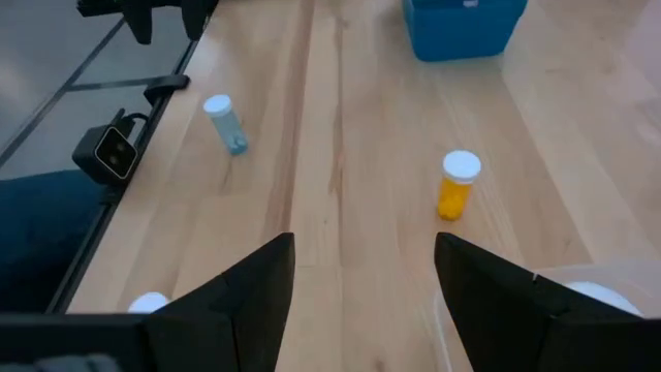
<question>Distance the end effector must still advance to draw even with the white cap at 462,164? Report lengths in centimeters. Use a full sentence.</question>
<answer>The gripper's remaining advance to be level with the white cap at 462,164 is 13.4cm.</answer>
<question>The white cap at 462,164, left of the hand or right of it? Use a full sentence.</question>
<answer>Measured against the claw, the white cap at 462,164 lies right.</answer>
